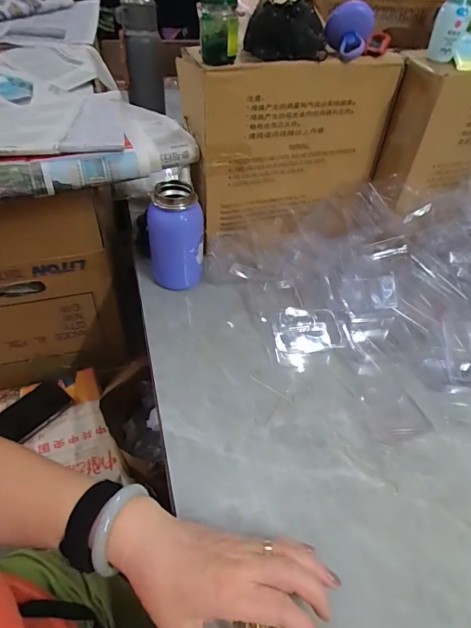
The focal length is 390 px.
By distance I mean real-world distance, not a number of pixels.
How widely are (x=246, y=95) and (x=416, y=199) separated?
12.34 inches

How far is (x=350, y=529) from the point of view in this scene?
14.39 inches

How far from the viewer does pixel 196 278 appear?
580mm

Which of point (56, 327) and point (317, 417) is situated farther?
point (56, 327)

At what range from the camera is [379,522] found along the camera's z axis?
1.214ft

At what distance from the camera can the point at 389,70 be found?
0.53m

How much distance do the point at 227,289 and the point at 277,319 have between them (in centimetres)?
9.5

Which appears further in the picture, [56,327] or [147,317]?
[56,327]

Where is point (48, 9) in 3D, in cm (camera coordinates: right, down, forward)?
(-64.2, -104.5, 134.6)

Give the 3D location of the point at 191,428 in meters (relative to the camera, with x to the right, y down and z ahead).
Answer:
(-0.047, 0.124, 0.424)

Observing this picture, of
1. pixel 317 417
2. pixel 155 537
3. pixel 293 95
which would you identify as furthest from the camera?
pixel 293 95

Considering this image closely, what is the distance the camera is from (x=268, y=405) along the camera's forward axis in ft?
1.49

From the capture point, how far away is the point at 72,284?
695mm

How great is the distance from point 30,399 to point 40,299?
269 mm

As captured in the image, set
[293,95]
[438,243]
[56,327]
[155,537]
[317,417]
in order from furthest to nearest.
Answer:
[56,327], [438,243], [293,95], [317,417], [155,537]

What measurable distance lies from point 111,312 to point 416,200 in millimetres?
576

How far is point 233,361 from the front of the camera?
0.50 m

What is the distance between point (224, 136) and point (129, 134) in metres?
0.14

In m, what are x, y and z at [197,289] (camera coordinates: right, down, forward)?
(-0.057, -0.037, 0.584)

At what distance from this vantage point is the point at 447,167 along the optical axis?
0.59 metres

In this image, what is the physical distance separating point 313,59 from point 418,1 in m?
0.35

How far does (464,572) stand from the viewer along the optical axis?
34.4cm

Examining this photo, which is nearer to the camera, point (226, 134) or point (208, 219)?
point (226, 134)
